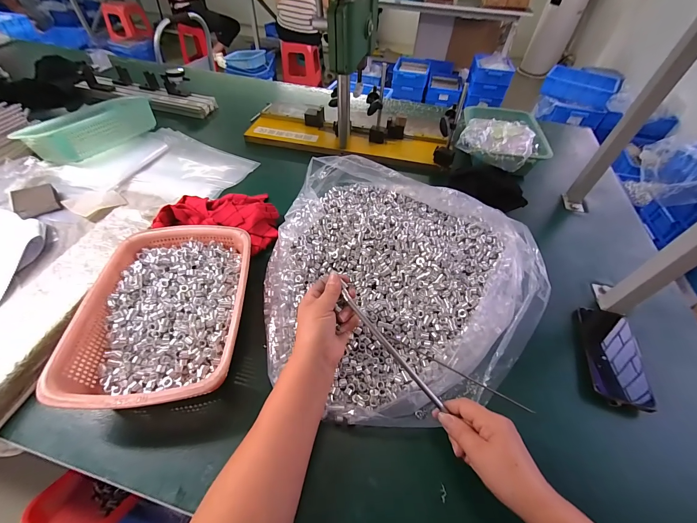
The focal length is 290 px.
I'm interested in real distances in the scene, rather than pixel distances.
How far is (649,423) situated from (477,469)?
288 mm

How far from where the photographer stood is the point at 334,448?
0.380 metres

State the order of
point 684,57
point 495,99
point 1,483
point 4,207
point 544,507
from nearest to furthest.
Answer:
point 544,507
point 684,57
point 4,207
point 1,483
point 495,99

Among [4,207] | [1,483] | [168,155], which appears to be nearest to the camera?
[4,207]

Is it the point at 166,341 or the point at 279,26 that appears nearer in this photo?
the point at 166,341

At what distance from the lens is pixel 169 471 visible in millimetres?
350

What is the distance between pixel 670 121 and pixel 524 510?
7.172ft

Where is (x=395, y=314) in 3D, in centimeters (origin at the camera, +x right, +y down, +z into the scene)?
(7.6, 8.7, 48.0)

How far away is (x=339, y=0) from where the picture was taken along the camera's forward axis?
552mm

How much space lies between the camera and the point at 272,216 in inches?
23.92

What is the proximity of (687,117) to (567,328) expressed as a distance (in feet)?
6.543

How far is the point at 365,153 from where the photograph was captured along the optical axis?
0.811m

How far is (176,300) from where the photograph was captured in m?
0.457

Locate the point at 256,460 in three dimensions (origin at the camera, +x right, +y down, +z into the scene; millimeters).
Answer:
(-93, 201, 297)

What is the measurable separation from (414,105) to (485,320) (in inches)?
32.96

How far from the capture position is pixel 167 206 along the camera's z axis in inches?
22.52

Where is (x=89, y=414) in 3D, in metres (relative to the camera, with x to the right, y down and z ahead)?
(-0.338, 0.199, 0.382)

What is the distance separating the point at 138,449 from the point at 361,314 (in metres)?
0.320

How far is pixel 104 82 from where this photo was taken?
0.959m

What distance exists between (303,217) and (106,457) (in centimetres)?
44.3

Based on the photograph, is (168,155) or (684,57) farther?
(168,155)

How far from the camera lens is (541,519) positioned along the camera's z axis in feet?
0.925
